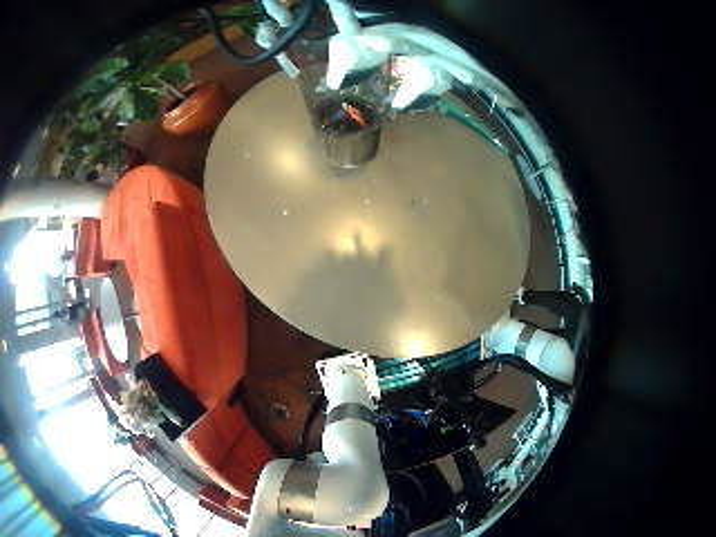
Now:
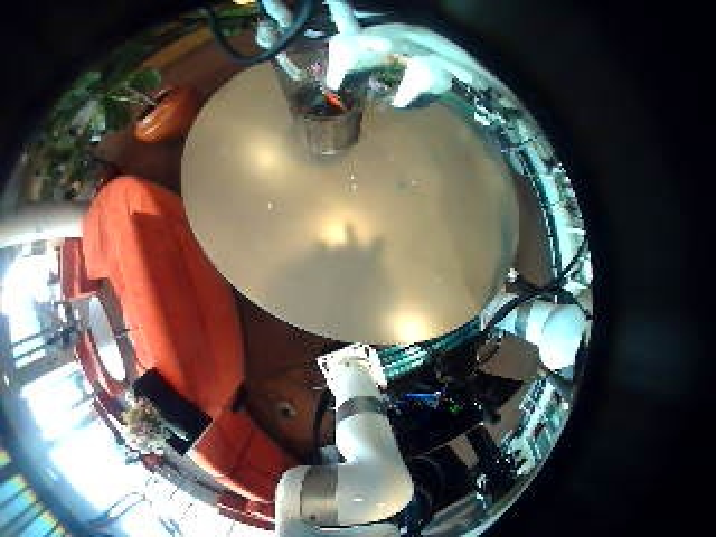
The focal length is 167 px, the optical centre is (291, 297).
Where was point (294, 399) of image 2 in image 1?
[289, 401]
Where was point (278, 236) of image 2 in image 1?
[292, 241]
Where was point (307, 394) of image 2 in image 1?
[302, 398]
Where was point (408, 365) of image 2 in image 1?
[404, 380]
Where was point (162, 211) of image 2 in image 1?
[183, 203]
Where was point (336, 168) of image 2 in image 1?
[352, 182]
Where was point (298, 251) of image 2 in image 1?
[309, 258]
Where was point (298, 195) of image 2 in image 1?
[314, 205]
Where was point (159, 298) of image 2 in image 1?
[172, 287]
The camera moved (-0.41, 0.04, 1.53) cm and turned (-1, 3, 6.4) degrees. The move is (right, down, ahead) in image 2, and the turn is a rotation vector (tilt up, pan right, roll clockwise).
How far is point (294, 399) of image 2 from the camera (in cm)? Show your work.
Match in image 1: (289, 401)
Lens distortion: too large to triangulate
Depth by eye ≈ 119.6 cm
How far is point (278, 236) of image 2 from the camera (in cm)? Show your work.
Match in image 1: (292, 241)
Lens distortion: small
Without the rotation = (292, 241) rotated by (1, -3, -6.4) degrees = (277, 238)
Shift in y = 238 - 236 = 2 px, too small to triangulate
Depth by eye ≈ 28.7 cm
